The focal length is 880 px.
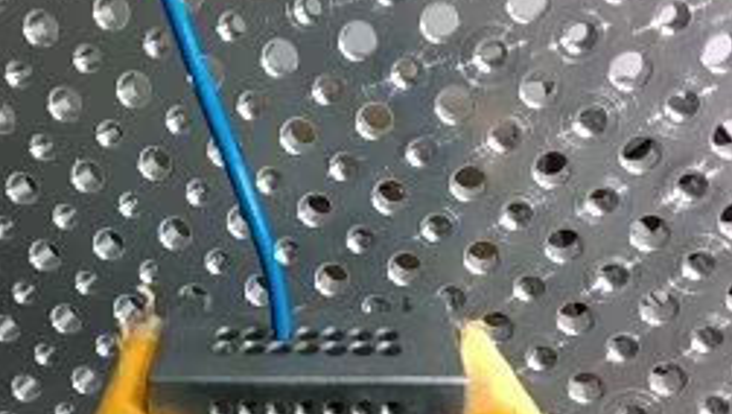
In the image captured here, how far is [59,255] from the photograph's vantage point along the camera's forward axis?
0.799 ft

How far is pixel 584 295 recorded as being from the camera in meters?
0.229

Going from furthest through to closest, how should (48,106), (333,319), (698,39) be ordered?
(48,106), (698,39), (333,319)

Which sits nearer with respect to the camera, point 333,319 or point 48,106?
point 333,319

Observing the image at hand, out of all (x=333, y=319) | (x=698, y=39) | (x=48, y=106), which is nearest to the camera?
(x=333, y=319)

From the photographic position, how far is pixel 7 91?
0.229 meters

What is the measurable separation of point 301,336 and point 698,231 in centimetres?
13.3

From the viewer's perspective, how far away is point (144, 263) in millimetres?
240

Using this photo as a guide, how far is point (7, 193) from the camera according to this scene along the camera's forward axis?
0.781 ft

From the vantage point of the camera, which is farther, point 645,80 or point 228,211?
point 228,211

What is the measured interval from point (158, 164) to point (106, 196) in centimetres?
1.7

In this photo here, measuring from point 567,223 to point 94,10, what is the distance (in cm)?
13.0

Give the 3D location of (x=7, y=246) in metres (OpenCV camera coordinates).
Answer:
(-0.102, 0.011, 0.243)

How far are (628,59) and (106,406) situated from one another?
14.8 cm

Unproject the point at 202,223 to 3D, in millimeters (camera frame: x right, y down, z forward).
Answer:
(-44, 4, 234)

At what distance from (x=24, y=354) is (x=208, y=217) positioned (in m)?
0.075

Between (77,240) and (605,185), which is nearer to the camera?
(605,185)

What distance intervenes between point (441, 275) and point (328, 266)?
0.030 meters

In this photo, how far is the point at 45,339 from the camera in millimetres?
251

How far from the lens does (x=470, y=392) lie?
0.391 feet

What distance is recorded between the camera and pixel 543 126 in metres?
0.217

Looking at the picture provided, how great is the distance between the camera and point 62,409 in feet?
0.856

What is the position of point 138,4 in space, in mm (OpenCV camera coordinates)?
(-57, -51, 219)
